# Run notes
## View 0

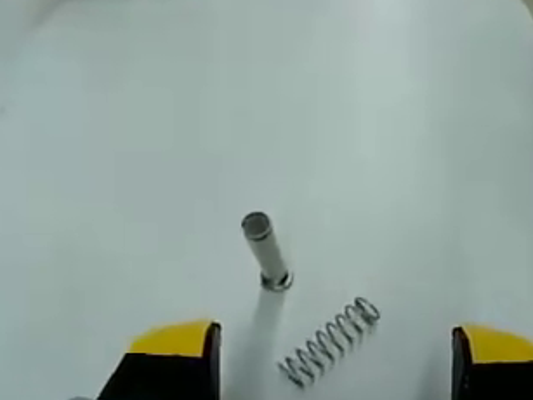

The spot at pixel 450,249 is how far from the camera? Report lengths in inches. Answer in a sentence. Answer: The spot at pixel 450,249 lies at roughly 7.0 inches from the camera.
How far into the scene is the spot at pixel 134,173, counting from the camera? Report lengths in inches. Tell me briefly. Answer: The depth of the spot at pixel 134,173 is 9.5 inches.
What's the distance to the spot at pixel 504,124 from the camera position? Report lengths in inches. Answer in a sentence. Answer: From the viewpoint of this photo, the spot at pixel 504,124 is 8.6 inches away.
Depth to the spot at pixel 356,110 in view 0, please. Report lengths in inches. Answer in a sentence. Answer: Looking through the camera, the spot at pixel 356,110 in view 0 is about 9.6 inches away.
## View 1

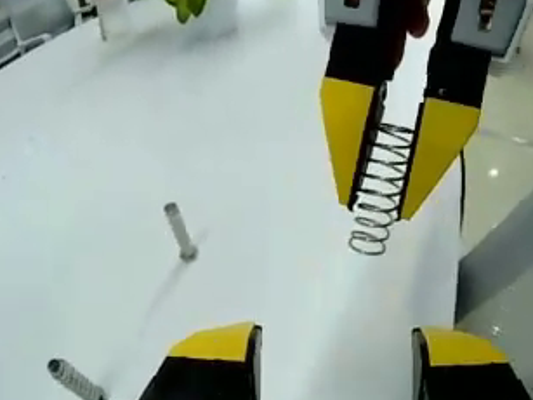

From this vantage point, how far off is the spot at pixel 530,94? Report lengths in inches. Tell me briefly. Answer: The spot at pixel 530,94 sits 81.6 inches from the camera.
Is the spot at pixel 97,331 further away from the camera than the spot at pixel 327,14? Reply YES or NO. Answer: YES.
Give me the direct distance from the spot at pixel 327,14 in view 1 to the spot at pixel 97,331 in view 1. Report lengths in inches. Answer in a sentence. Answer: The distance separating the spot at pixel 327,14 in view 1 and the spot at pixel 97,331 in view 1 is roughly 10.9 inches.
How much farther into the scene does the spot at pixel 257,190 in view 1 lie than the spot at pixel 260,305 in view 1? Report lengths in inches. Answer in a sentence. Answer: Compared with the spot at pixel 260,305 in view 1, the spot at pixel 257,190 in view 1 is farther from the lens by 3.8 inches.
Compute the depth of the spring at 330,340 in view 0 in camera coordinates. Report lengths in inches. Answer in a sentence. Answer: As far as I can tell, the spring at 330,340 in view 0 is 6.5 inches from the camera.
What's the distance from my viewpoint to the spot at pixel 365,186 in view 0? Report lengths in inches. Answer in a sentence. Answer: As far as I can tell, the spot at pixel 365,186 in view 0 is 8.2 inches from the camera.
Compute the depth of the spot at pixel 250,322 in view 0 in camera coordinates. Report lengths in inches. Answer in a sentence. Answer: The spot at pixel 250,322 in view 0 sits 7.0 inches from the camera.
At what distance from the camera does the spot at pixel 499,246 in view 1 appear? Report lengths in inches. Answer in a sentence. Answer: Seen from the camera, the spot at pixel 499,246 in view 1 lies at a depth of 9.5 inches.
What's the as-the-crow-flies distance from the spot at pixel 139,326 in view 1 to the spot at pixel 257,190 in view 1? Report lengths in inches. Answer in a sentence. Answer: A straight line from the spot at pixel 139,326 in view 1 to the spot at pixel 257,190 in view 1 would be 6.9 inches long.
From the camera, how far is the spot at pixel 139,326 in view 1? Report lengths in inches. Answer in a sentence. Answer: The distance between the lens and the spot at pixel 139,326 in view 1 is 10.5 inches.
